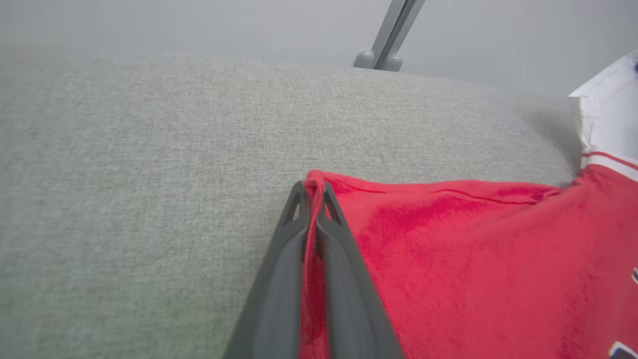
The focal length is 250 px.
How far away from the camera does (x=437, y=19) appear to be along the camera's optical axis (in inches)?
19.05

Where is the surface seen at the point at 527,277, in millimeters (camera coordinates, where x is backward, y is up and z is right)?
(-128, -58, 113)

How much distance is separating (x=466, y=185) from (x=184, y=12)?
1.650 ft

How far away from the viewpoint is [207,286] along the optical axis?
0.322ft

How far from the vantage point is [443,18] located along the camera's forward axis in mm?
484

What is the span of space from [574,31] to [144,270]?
86.8 cm

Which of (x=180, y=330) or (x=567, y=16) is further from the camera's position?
(x=567, y=16)

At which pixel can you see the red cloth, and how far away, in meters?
(473,249), 0.131 meters

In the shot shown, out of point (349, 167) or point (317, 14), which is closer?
point (349, 167)

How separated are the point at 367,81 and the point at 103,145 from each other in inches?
7.77

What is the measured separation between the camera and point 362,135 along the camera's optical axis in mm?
172

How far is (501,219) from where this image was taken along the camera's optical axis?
149 mm

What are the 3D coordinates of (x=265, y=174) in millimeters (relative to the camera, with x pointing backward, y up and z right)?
(-136, -2, -30)

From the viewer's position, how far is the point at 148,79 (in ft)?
0.557

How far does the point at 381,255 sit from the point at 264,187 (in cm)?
6.9

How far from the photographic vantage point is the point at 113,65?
0.174 meters

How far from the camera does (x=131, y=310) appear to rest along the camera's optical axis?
0.088 metres

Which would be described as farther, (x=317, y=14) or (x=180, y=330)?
(x=317, y=14)
